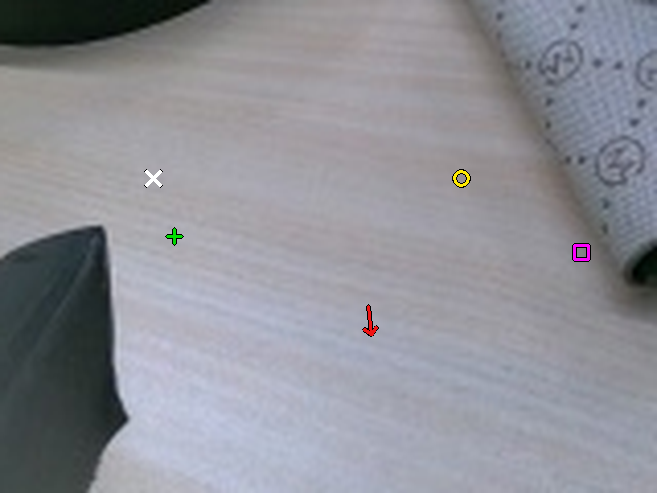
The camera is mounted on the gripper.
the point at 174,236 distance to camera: 18.9 cm
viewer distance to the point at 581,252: 16.4 cm
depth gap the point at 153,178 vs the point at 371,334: 3.3 cm
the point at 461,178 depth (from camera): 17.9 cm
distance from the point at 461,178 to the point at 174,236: 6.1 cm
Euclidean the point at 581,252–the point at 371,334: 4.1 cm
